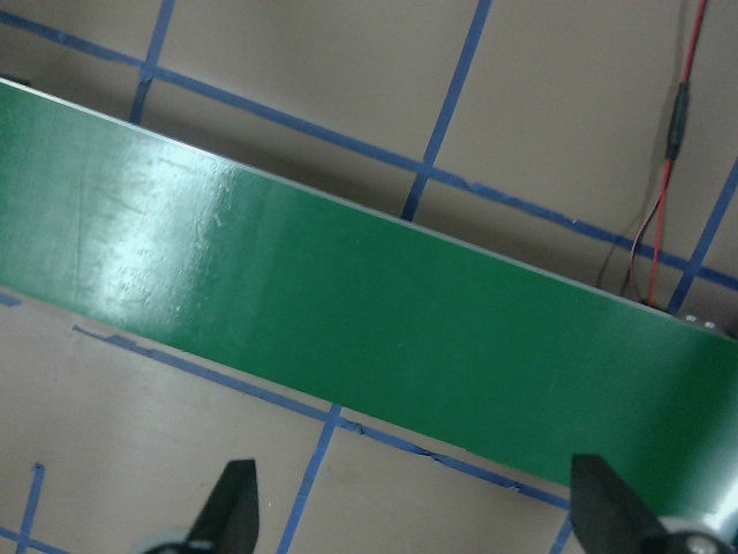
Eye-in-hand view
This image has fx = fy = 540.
- Is it the spot at column 82, row 45 or the spot at column 63, row 506 that's closer to the camera? Reply in plain English.
- The spot at column 82, row 45 and the spot at column 63, row 506 differ in depth, and the closer of them is the spot at column 82, row 45.
- How far away from the viewer does the spot at column 87, row 65 sit? Roughly is fine. Reply in plain English.
- From the lens, the spot at column 87, row 65 is about 18 inches away.
- Give me the range from the camera to the spot at column 308, row 211. Roughly is fine. Reply in plain English.
- The scene depth at the spot at column 308, row 211 is 15 inches.
- The spot at column 388, row 459 and the spot at column 670, row 111: which one is nearer to the camera? Reply in plain English.
- Between the spot at column 670, row 111 and the spot at column 388, row 459, the nearer to the camera turns out to be the spot at column 670, row 111.
- What's the z-distance of the spot at column 337, row 438 from the camera? Roughly is fine. Reply in plain English.
- The spot at column 337, row 438 has a depth from the camera of 20 inches.
- Q: distance between the spot at column 87, row 65 and the spot at column 670, row 111? Roughly is fine. Reply in plain English.
- Straight-line distance, the spot at column 87, row 65 to the spot at column 670, row 111: 19 inches.
